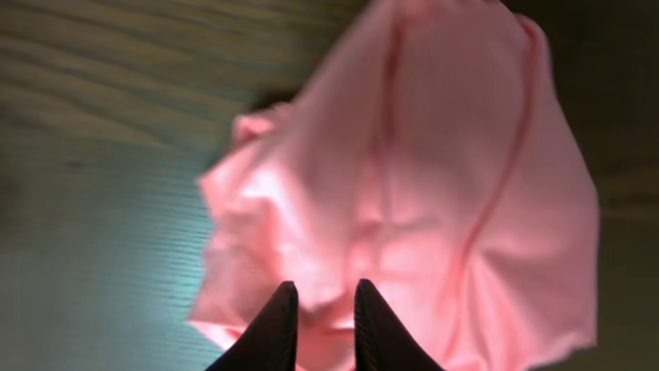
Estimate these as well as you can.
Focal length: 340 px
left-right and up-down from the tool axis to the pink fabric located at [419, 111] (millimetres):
right 42 / up 38
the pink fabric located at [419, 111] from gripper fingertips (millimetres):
97
